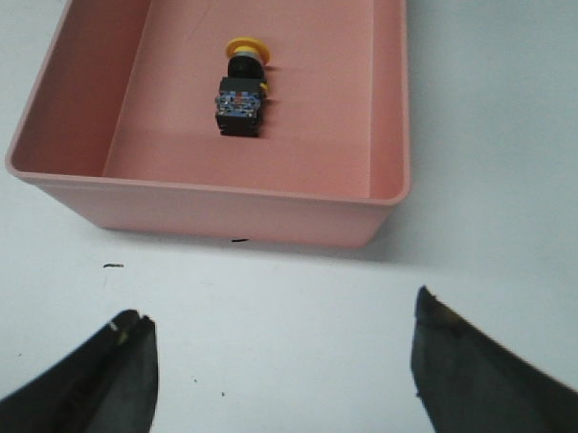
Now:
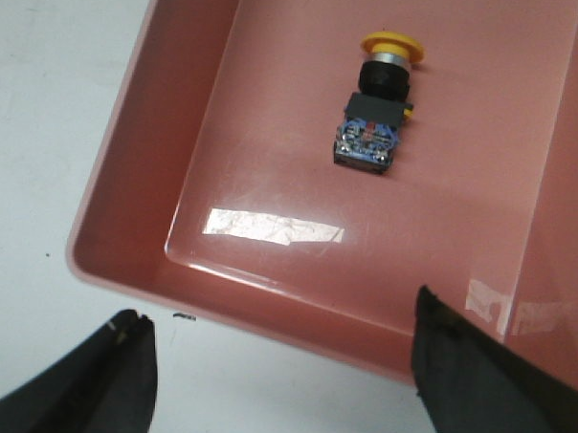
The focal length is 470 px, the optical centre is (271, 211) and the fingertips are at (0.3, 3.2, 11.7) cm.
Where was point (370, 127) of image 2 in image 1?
[238, 95]
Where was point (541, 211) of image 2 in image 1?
[374, 143]
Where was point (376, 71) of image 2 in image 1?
[237, 62]
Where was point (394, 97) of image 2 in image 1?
[253, 77]
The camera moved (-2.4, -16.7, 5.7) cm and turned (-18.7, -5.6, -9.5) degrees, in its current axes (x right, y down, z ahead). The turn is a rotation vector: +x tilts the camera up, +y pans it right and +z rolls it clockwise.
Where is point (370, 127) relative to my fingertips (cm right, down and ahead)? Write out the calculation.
Same point in image 1: (238, 95)
Lens distortion: small
Without the rotation = (238, 95) rotated by (18.7, 5.6, 9.5) degrees = (319, -89)
Disparity in y = -89 - 127 = -216 px
Pixels from centre = -89 - 211 = -300 px
Depth = (focal length * move down - pixels from centre * move ahead) / disparity = (470 * (-16.7) - (-300) * 5.7) / (-216) = (-7849 - (-1710)) / (-216) = -6139 / (-216) = 28.4 cm
Right of the camera = (x - centre x) * depth / focal length = (370 - 271) * 28.4 / 470 = 6.0 cm
Down from the camera = (y - centre y) * depth / focal length = (127 - 211) * 28.4 / 470 = -5.1 cm
From the fingertips = (right, down, depth) - fingertips = (6.0, -5.1, 28.4) - (0.3, 3.2, 11.7) = (5.7, -8.3, 16.7) cm
Would the fingertips close on that exact spot? no
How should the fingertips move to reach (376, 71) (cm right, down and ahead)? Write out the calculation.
Same point in image 1: (237, 62)
Lens distortion: small
Without the rotation = (237, 62) rotated by (18.7, 5.6, 9.5) degrees = (325, -134)
Disparity in y = -134 - 71 = -205 px
Pixels from centre = -134 - 211 = -345 px
Depth = (focal length * move down - pixels from centre * move ahead) / disparity = (470 * (-16.7) - (-345) * 5.7) / (-205) = (-7849 - (-1966.5)) / (-205) = -5882.5 / (-205) = 28.7 cm
Right of the camera = (x - centre x) * depth / focal length = (376 - 271) * 28.7 / 470 = 6.4 cm
Down from the camera = (y - centre y) * depth / focal length = (71 - 211) * 28.7 / 470 = -8.5 cm
From the fingertips = (right, down, depth) - fingertips = (6.4, -8.5, 28.7) - (0.3, 3.2, 11.7) = (6.1, -11.7, 17.0) cm
Would the fingertips close on that exact spot? no
